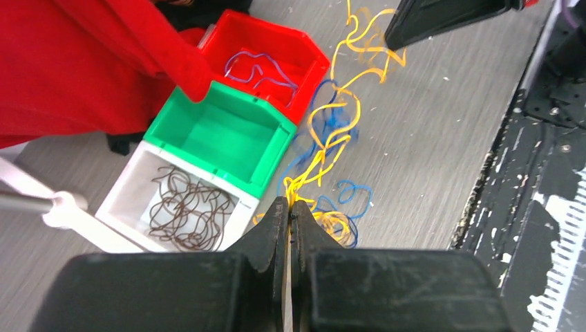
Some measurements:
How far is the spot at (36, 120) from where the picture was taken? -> The spot at (36, 120) sits about 14.7 in away.
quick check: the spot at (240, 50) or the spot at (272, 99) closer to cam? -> The spot at (272, 99) is closer to the camera.
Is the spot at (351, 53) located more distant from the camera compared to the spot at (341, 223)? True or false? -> True.
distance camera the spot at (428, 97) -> 18.2 in or so.
